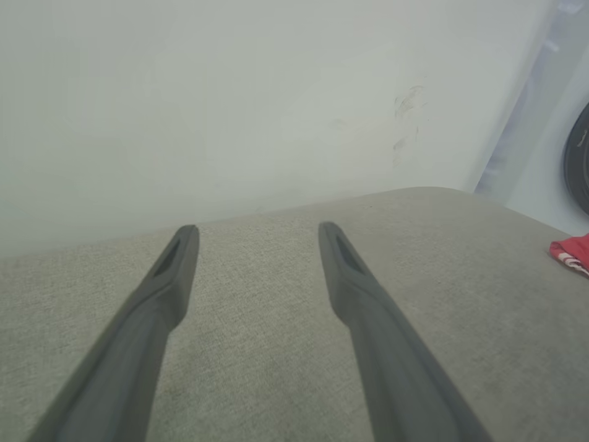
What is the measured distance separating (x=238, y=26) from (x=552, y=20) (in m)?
0.79

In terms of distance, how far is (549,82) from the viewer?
2.423 feet

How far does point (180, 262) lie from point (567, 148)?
0.97 meters

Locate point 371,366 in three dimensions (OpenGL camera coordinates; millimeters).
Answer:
(16, -31, -66)

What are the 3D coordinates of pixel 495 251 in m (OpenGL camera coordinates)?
(0.208, -0.031, -0.327)

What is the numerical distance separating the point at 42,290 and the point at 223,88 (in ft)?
1.07

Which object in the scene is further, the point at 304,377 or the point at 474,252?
the point at 474,252

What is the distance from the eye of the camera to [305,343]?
0.590 ft

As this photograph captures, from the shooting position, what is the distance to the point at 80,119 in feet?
1.06

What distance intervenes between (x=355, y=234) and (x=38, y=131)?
1.185 feet

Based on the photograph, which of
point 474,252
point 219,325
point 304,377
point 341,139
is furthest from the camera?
point 341,139

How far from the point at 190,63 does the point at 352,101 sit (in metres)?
0.30

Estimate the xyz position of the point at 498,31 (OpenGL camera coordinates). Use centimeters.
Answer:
(46.6, 43.2, -69.1)

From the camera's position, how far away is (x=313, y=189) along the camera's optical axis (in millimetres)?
598

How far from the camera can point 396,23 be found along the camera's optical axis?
0.53 m

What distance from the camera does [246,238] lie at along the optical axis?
282mm

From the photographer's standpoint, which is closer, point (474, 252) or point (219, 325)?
point (219, 325)

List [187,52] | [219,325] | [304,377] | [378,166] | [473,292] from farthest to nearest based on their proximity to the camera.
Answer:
1. [378,166]
2. [187,52]
3. [473,292]
4. [219,325]
5. [304,377]

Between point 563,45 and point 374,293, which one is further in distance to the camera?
point 563,45

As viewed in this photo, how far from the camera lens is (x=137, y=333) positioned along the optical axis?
6.5cm

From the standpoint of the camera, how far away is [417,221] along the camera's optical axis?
1.195 ft

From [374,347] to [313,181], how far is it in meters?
0.54

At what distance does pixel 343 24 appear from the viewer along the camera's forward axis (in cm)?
47.3
